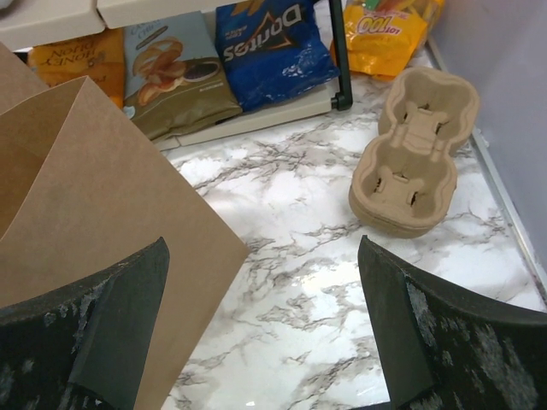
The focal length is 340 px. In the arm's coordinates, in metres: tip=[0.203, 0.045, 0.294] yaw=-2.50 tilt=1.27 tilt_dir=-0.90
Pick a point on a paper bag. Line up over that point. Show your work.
Paper bag: pixel (90, 194)
Spot straight below the gripper: (296, 312)
Offset right in the picture ≈ -0.090 m
Offset up in the picture ≈ 0.033 m
Picture right, in the arm's axes = (cos(yaw), sin(yaw)) = (cos(-2.50), sin(-2.50)) = (-0.801, -0.598)
Picture up, in the arm's axes = (-sin(yaw), cos(yaw)) = (0.598, -0.801)
Move = offset right × picture right + offset up × picture up = -0.090 × (-0.801, -0.598) + 0.033 × (0.598, -0.801) = (0.092, 0.027) m
Target = tip + move = (0.203, 0.045) + (0.092, 0.027) = (0.295, 0.072) m
Length of the move = √(0.092² + 0.027²) = 0.096 m
Already lined up (within 0.02 m)? 0.096 ≥ 0.02, so no
